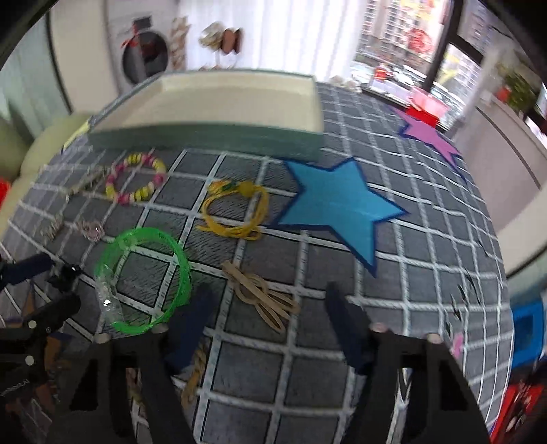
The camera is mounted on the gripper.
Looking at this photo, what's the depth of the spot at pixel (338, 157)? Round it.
21 centimetres.
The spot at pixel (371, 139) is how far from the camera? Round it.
24 centimetres.
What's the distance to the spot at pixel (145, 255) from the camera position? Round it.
13 centimetres.
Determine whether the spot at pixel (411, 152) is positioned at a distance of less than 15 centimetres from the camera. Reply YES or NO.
NO.
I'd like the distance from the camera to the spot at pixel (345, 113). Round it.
27 centimetres.
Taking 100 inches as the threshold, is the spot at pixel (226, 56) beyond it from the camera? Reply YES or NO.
NO.
